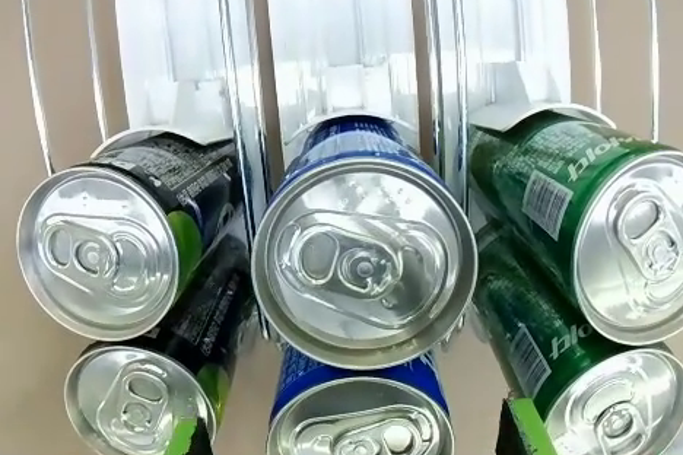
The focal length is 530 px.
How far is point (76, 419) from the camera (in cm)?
16.2
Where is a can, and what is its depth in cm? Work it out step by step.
Position in the image: (365, 254)
Edges: (286, 175), (437, 342)
Apparent size = √((437 - 286)² + (342 - 175)²) = 225 px
Physical size ≈ 5.3 cm
Distance = focal length · physical size / apparent size = 530 · 5.3 / 225 = 12.5 cm
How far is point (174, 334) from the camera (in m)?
0.162
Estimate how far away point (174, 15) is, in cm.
22.0
